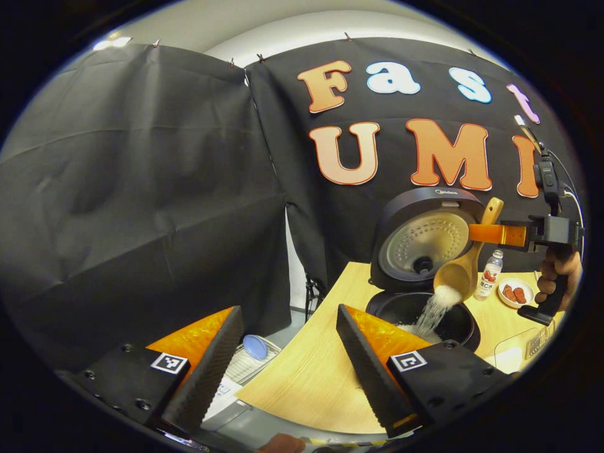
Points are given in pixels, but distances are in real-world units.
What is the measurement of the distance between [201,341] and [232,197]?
733mm

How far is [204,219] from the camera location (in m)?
0.616

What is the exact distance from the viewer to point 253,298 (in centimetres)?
91.8

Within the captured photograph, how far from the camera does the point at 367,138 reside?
0.738 meters

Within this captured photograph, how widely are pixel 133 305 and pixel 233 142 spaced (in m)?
0.792

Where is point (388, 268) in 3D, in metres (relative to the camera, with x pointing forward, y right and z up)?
(0.360, 0.170, -0.093)

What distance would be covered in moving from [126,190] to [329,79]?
966 millimetres

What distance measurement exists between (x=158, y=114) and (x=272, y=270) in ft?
3.210

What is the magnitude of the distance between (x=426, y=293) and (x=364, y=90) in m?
0.874

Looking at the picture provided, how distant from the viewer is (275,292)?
1151 millimetres

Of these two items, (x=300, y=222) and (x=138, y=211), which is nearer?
(x=138, y=211)

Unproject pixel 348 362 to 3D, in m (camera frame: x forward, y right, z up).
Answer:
(0.352, 0.115, -0.347)

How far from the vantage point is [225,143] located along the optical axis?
72.7 cm

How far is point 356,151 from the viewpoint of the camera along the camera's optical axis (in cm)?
79.1

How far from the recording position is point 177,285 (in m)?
0.501

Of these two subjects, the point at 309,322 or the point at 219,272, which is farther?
the point at 219,272

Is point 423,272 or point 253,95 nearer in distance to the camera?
point 423,272

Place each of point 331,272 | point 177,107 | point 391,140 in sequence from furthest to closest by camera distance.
point 331,272
point 391,140
point 177,107

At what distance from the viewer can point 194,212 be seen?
0.584m

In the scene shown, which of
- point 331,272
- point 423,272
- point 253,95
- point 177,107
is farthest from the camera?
point 331,272

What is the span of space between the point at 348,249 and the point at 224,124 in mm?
911

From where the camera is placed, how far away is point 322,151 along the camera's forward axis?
887 mm

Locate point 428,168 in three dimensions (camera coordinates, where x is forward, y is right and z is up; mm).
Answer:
(635, 488, 248)
